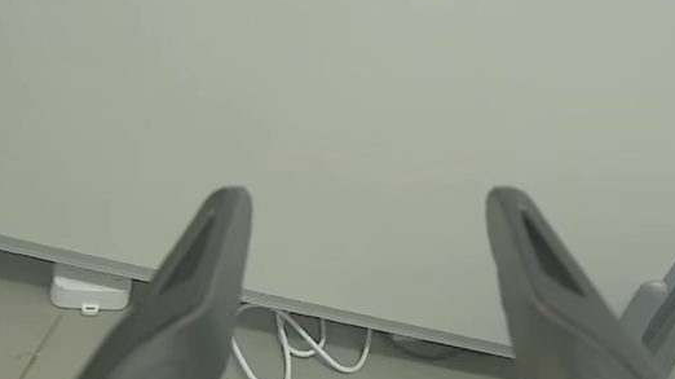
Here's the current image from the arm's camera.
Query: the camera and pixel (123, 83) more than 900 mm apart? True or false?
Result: false
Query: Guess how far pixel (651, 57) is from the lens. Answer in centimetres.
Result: 67.6 cm
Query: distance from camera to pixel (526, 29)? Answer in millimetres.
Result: 658 mm
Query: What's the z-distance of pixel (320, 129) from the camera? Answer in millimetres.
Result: 717 mm
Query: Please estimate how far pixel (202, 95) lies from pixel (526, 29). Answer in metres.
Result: 0.359 m
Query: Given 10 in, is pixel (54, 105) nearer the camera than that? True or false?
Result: false
